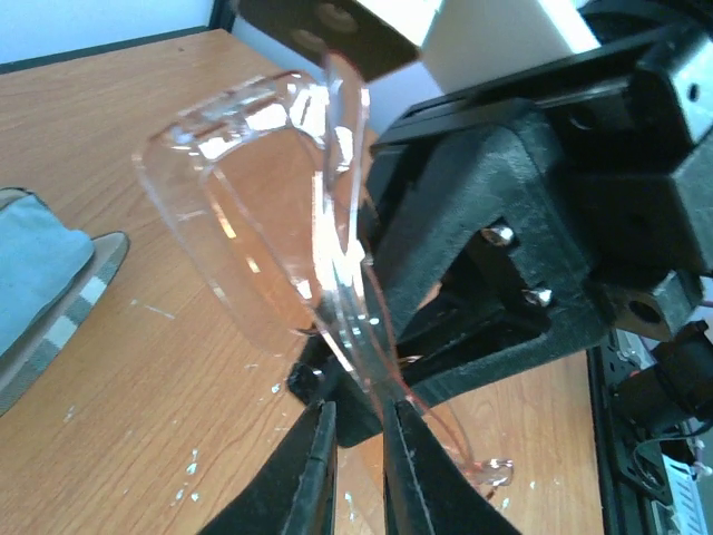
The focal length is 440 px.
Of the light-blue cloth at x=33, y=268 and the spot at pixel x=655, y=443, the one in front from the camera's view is the light-blue cloth at x=33, y=268.
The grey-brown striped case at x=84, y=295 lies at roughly 25.9 centimetres from the camera.
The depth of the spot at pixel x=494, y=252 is 10.6 centimetres.
